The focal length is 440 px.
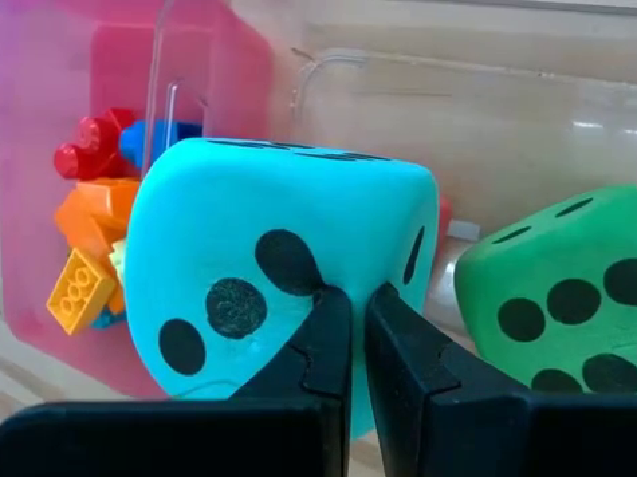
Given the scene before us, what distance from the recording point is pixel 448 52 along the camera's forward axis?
235 millimetres

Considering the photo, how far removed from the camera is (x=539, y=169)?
22.6cm

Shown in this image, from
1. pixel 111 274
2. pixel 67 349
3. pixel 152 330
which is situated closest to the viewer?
pixel 152 330

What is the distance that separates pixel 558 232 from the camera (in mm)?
160

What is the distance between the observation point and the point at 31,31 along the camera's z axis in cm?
30.8

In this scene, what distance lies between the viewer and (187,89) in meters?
0.311

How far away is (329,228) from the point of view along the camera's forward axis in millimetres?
105

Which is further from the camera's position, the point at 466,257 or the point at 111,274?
the point at 111,274

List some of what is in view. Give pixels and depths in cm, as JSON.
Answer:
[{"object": "teal die", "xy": [278, 279], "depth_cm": 11.3}]

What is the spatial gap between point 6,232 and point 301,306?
0.313 meters

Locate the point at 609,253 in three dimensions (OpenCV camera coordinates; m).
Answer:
(0.103, 0.005, 0.153)

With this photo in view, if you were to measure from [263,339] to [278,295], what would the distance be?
1.4cm

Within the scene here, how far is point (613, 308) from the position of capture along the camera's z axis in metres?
0.153

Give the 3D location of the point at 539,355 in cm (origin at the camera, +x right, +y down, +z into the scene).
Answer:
(8.5, 4.5, 16.5)

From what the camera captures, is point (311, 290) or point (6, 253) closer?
point (311, 290)

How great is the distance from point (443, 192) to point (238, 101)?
0.127m

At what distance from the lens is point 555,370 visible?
16.3 cm

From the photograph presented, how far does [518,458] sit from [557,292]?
0.139 metres
